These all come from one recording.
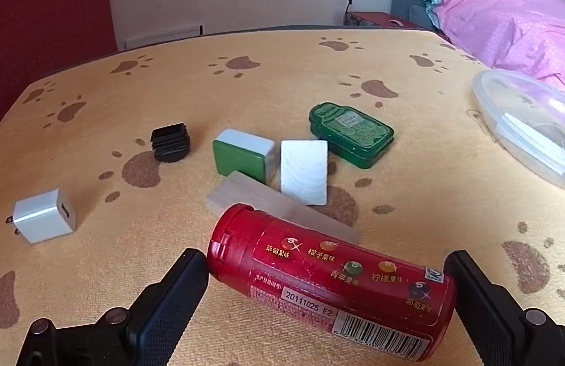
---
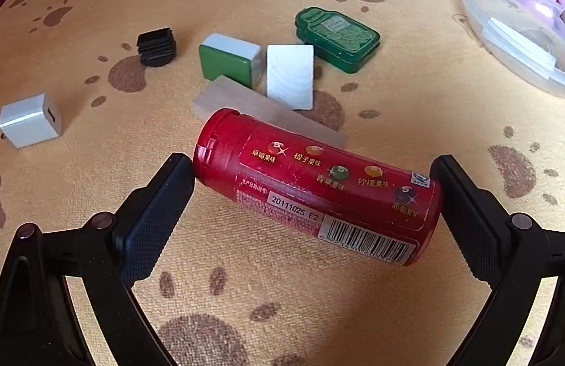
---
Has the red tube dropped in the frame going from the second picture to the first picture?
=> Yes
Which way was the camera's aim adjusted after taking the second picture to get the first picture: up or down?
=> Up
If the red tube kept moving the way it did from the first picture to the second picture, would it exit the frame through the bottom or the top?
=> The top
